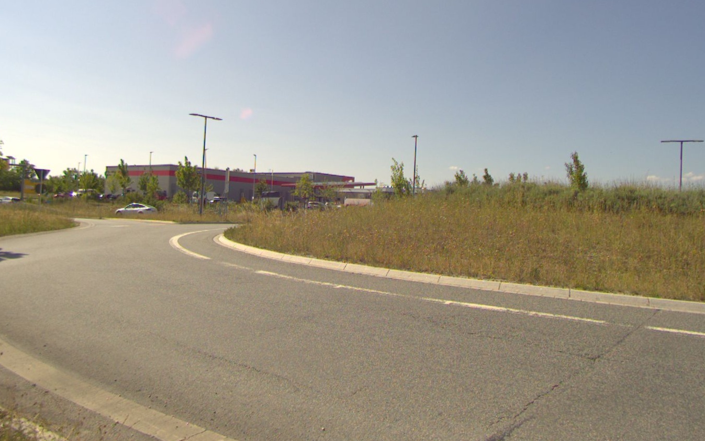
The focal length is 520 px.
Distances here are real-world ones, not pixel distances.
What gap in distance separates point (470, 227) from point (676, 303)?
557 cm

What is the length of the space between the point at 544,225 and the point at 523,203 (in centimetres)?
273

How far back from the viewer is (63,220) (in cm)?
2148

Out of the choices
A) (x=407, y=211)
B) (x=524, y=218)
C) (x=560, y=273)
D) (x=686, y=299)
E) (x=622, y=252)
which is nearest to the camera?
(x=686, y=299)

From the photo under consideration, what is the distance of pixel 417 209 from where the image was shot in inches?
595

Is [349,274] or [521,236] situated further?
[521,236]

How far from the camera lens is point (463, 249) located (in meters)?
11.7

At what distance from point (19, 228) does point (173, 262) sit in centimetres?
1126

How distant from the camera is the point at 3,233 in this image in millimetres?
14929

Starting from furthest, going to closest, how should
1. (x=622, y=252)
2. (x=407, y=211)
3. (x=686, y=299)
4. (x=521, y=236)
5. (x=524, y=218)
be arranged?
1. (x=407, y=211)
2. (x=524, y=218)
3. (x=521, y=236)
4. (x=622, y=252)
5. (x=686, y=299)

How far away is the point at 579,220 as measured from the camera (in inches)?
484

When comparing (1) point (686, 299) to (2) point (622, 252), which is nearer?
(1) point (686, 299)

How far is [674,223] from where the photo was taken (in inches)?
495

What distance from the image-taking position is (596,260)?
10.2 metres

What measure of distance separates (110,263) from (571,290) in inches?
311

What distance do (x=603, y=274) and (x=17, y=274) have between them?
9.59 metres

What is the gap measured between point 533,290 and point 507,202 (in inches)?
294

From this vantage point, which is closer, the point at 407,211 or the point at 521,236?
the point at 521,236

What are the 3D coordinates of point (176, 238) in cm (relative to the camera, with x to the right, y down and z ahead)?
(-526, 53, 1501)

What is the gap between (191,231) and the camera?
18089mm

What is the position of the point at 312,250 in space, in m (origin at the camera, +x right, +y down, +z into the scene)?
(-0.94, 0.64, 11.78)

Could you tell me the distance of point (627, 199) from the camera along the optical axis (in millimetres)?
14875

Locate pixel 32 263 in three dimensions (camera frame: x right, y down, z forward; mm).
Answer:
(-5981, 776, 9148)
